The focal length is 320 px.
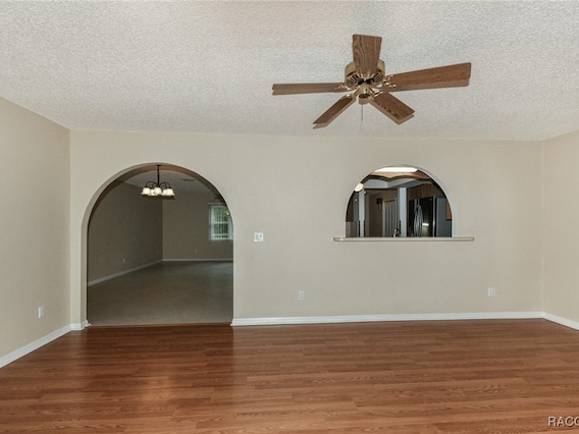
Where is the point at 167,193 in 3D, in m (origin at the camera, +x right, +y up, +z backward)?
(-2.63, 0.52, -7.07)

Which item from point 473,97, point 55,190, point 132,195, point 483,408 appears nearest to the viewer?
point 483,408

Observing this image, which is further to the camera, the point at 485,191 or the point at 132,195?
the point at 132,195

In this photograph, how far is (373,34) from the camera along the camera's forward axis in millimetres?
1918

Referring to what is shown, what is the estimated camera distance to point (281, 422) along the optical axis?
2110mm

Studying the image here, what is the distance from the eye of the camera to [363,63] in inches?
68.1

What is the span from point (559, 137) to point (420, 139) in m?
1.74

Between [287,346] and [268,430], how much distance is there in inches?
53.2

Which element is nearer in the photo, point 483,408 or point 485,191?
point 483,408

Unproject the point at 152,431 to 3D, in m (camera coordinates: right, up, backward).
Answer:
(-0.85, -1.34, -2.04)

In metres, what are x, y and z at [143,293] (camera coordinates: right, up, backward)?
(-2.74, -1.44, -6.15)

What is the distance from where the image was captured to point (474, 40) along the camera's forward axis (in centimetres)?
194

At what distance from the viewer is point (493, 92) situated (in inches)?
107

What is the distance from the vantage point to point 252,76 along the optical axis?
8.22ft

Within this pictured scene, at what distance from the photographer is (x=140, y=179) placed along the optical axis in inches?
332

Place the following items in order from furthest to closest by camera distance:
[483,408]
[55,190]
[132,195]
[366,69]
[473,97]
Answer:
[132,195]
[55,190]
[473,97]
[483,408]
[366,69]

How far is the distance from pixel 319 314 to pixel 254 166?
6.87ft

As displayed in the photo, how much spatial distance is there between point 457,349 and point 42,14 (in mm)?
4148

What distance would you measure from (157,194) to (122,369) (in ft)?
15.1

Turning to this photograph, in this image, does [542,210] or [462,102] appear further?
[542,210]

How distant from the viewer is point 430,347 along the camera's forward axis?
330 centimetres

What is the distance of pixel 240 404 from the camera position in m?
2.31

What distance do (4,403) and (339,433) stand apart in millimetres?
2376
